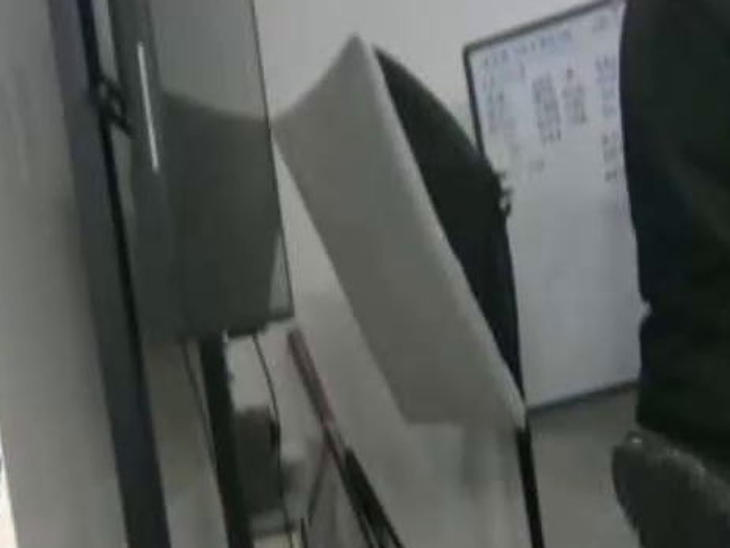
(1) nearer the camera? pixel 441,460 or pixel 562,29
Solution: pixel 562,29
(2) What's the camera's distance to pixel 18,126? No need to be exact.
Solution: roughly 3 ft
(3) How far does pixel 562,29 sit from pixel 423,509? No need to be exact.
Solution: roughly 5 ft
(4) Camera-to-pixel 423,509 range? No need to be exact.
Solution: roughly 10 ft
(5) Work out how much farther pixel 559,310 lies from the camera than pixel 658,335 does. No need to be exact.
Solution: roughly 5 ft
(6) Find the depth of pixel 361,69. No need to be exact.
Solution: roughly 5 ft
